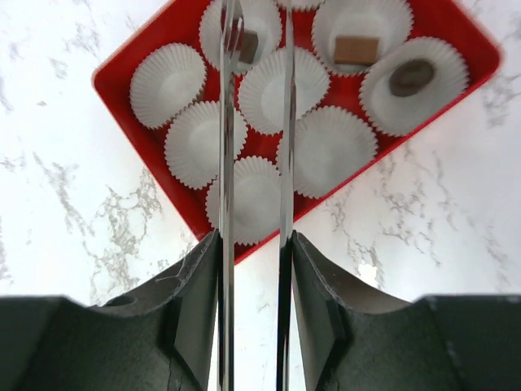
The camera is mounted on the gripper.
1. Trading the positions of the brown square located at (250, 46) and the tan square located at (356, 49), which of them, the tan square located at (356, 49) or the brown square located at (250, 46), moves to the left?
the tan square
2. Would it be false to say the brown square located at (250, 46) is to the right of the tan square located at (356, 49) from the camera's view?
yes
